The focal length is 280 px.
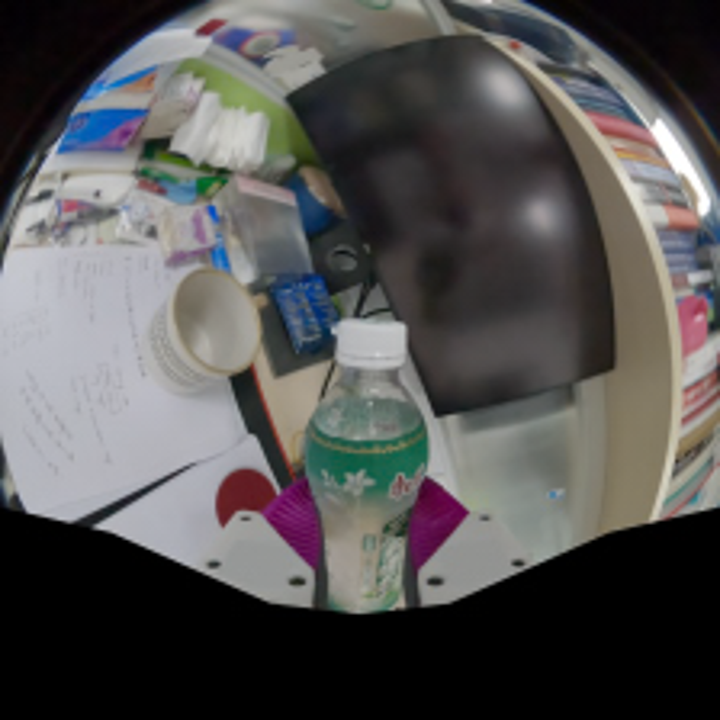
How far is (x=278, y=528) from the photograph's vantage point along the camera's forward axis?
88 millimetres

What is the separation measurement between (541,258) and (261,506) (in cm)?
44.0

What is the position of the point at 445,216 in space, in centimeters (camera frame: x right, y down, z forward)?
(10.3, -17.3, 30.2)

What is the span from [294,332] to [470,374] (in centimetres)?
25.4

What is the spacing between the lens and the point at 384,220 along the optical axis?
1.074 feet

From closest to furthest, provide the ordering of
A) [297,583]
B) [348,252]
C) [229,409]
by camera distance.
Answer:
1. [297,583]
2. [229,409]
3. [348,252]

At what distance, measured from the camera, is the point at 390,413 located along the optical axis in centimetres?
10.0

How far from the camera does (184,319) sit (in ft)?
0.760

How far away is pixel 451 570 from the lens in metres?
0.063

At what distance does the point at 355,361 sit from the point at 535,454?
1.647 ft

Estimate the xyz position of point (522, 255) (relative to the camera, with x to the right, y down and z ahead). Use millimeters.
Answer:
(200, -128, 289)

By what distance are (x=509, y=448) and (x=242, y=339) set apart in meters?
0.479

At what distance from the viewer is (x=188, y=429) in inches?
8.65

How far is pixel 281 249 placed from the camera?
1.109ft

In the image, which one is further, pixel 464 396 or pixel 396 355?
pixel 464 396

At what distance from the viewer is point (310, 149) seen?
0.394 m

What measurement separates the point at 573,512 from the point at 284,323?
0.679 m

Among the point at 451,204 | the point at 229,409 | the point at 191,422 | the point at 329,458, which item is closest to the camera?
the point at 329,458

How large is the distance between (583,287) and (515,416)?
0.262 m

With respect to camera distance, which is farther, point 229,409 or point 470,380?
point 470,380

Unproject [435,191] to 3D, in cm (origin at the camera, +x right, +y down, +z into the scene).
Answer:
(9.1, -20.4, 29.0)

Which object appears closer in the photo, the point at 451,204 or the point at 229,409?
the point at 229,409

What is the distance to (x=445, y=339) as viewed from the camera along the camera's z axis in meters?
0.373
